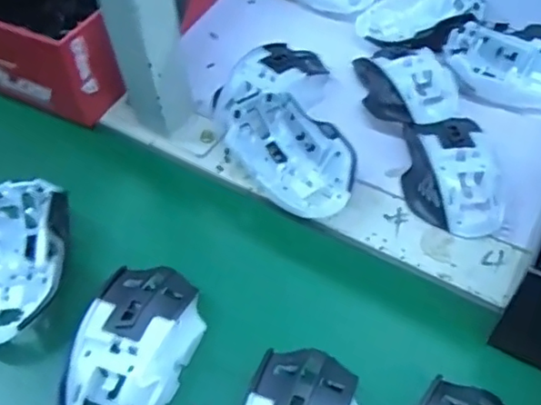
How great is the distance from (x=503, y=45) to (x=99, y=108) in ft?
1.160

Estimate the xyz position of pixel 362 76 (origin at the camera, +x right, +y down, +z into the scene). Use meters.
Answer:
(0.080, -0.110, 0.511)

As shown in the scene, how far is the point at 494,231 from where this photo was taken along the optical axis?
42.3 centimetres

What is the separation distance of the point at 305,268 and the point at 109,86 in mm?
225

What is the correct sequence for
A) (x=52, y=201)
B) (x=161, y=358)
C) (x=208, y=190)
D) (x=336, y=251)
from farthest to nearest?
(x=208, y=190) → (x=336, y=251) → (x=52, y=201) → (x=161, y=358)

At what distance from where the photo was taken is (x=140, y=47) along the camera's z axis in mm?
415

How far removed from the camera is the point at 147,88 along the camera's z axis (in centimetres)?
45.0

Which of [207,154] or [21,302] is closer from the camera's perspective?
[21,302]

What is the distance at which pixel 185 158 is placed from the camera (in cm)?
47.8

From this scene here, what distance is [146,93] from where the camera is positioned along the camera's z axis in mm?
456

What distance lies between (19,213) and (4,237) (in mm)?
20

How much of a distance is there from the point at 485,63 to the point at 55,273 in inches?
15.32

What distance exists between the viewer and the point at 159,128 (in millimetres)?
486

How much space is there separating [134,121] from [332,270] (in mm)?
205

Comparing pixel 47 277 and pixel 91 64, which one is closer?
pixel 47 277

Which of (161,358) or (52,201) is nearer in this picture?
(161,358)

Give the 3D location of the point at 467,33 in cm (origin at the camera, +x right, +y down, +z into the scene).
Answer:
(17.0, -14.7, 50.6)

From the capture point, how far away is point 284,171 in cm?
45.2

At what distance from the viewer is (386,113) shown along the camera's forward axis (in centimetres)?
48.1

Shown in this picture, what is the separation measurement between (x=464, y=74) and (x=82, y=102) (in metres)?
0.316

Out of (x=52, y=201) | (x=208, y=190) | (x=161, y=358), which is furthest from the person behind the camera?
(x=208, y=190)

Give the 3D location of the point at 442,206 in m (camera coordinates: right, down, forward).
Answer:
(0.122, 0.002, 0.421)

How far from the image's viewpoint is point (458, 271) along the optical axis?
1.336 ft
